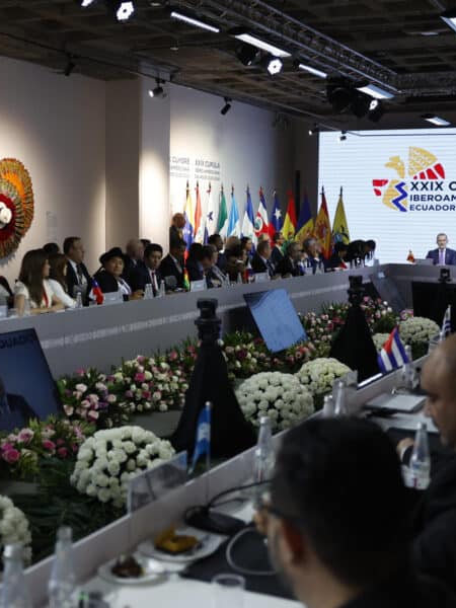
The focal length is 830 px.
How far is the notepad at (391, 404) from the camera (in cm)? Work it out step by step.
Edges: (368, 402), (423, 404)
Physical span ≈ 24.1 cm
Span in the image = √((423 − 368)² + (404 − 402)²) = 55 px
Depth = focal length × physical span ÷ span in the image = 830 × 24.1 ÷ 55 = 363.7 cm
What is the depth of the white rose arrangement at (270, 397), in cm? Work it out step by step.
Edges: (237, 400), (314, 400)
Physical span ≈ 33.9 cm
Span in the image = 314 − 237 = 77 px
Depth = focal length × physical span ÷ span in the image = 830 × 33.9 ÷ 77 = 365.4 cm
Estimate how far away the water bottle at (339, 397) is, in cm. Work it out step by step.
Edges: (339, 378), (338, 415)
Physical span ≈ 12.9 cm
Span in the image = √((339 − 338)² + (415 − 378)²) = 37 px
Depth = focal length × physical span ÷ span in the image = 830 × 12.9 ÷ 37 = 289.4 cm
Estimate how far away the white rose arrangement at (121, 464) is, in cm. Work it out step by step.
Edges: (82, 494), (149, 430)
Physical span ≈ 30.1 cm
Span in the image = √((149 − 82)² + (494 − 430)²) = 93 px
Depth = focal length × physical span ÷ span in the image = 830 × 30.1 ÷ 93 = 268.6 cm
